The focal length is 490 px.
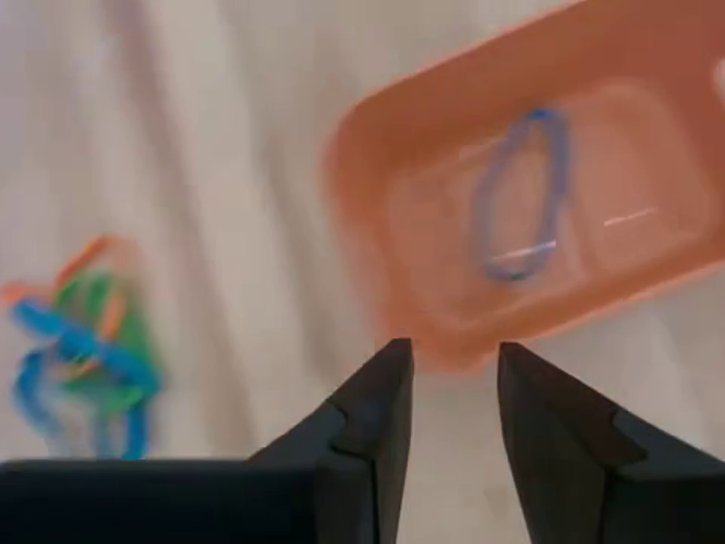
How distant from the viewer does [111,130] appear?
0.27 metres

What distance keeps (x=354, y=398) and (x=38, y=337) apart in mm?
249

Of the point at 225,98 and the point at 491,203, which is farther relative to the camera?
the point at 225,98

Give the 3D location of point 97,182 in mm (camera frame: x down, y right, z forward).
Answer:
(-46, -135, 267)

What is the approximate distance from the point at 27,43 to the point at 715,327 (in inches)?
14.71

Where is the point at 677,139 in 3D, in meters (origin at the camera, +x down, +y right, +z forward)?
(-0.057, 0.134, 0.196)

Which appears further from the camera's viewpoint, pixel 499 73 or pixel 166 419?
pixel 166 419

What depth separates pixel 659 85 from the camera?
7.70 inches

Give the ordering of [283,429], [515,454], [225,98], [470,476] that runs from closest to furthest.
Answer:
[515,454], [470,476], [283,429], [225,98]

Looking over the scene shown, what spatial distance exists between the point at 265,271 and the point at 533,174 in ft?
0.43

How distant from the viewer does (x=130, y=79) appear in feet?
0.88

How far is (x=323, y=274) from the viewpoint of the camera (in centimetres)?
23.2

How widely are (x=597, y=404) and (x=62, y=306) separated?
0.853 ft

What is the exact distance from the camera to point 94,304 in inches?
9.94

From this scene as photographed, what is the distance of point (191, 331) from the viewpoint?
0.24m

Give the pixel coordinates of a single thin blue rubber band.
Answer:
(518, 192)

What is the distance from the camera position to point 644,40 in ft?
0.59

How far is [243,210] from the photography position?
0.804 feet
